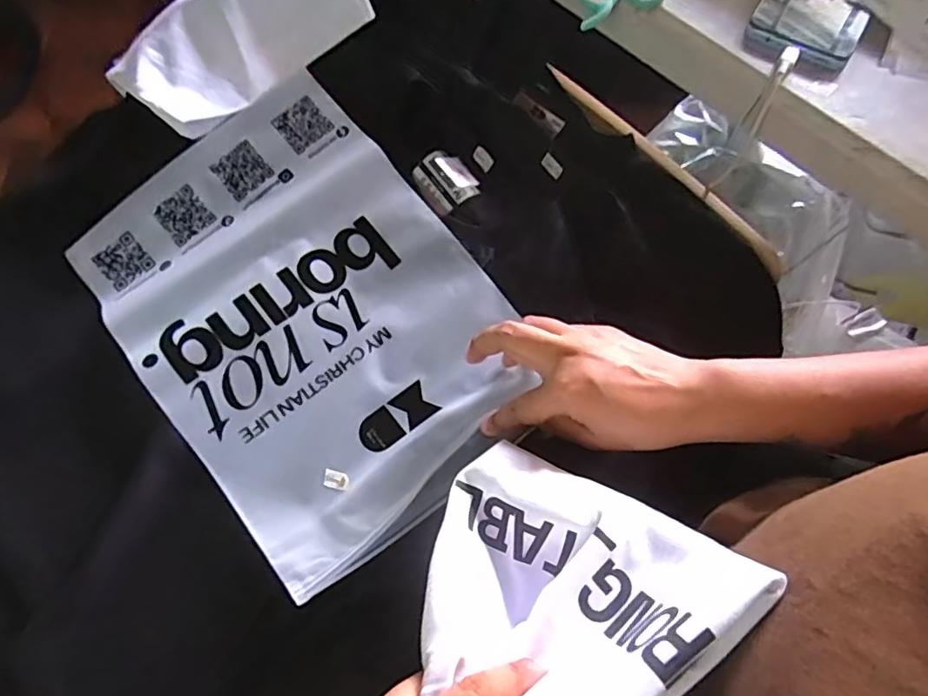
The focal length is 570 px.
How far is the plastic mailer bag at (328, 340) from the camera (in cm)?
42.1
